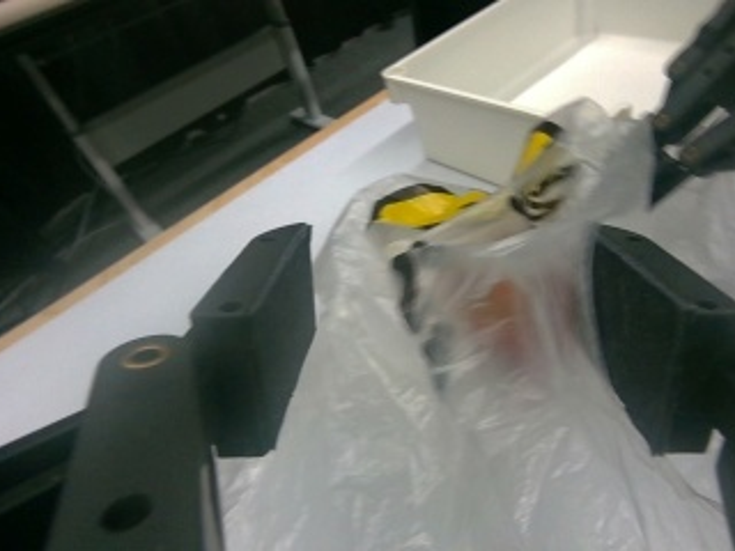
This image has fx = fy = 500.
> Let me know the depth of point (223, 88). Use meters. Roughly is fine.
It's about 1.82 meters away.
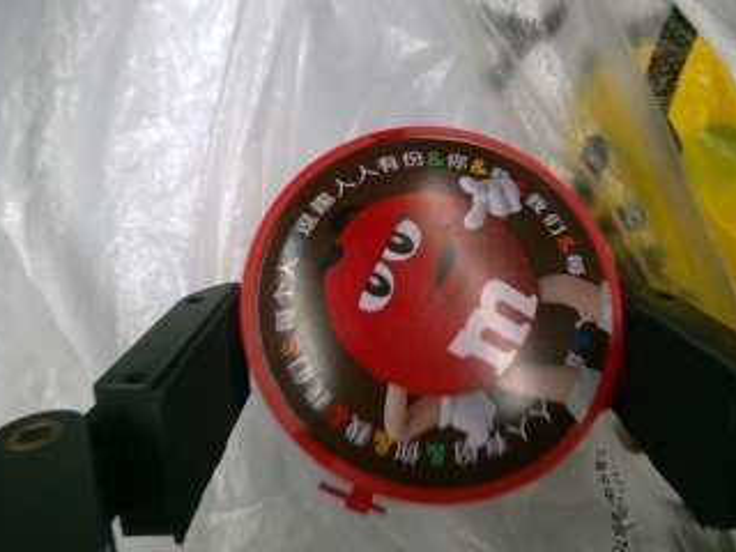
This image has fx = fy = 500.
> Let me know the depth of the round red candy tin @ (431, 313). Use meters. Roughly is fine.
It's about 0.07 meters away.
